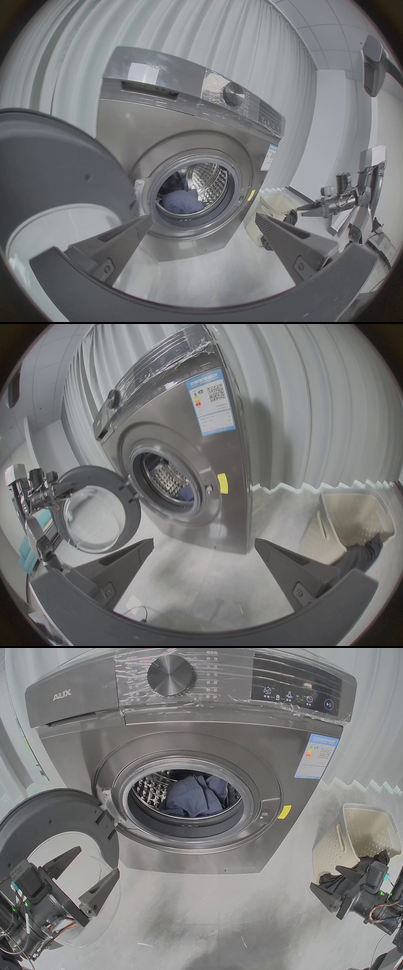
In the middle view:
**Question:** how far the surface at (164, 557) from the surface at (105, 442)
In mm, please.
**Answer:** ~723 millimeters

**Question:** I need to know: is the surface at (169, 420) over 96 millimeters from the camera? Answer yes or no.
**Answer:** yes

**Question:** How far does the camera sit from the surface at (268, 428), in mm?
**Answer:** ~562 millimeters

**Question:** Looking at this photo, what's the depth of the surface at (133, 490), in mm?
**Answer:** ~468 millimeters

